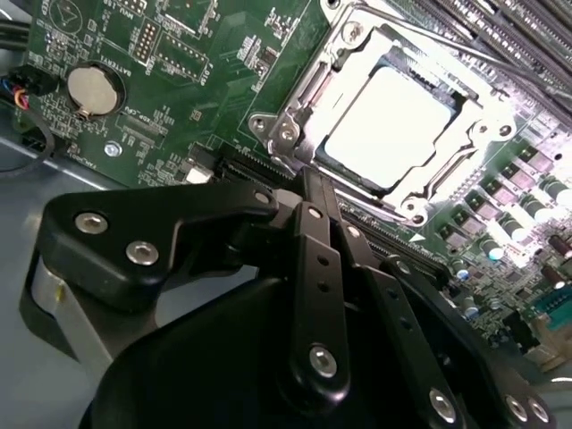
Prompt: Work out how far the cpu located at 386,127 is from the camera's viewpoint. No need to be exact.
Response: about 15 centimeters

Prompt: From the camera, how far is the green board located at 178,53? No need to be exact.
Response: about 14 centimeters

Prompt: Estimate the camera's range to pixel 413,248. No need to be exact.
Response: about 20 centimeters

Prompt: What's the depth to pixel 502,61? No need to be exact.
Response: about 14 centimeters

Prompt: What's the camera's distance to pixel 540,63? No need to be exact.
Response: about 14 centimeters

Prompt: what depth is pixel 498,262 at
No need to be exact.
Response: about 20 centimeters

Prompt: What's the camera depth reading for pixel 82,188? No need to be exact.
Response: about 17 centimeters

Prompt: what's the real distance the green board located at 178,53 to pixel 366,149
No need to be exact.
Response: about 9 centimeters

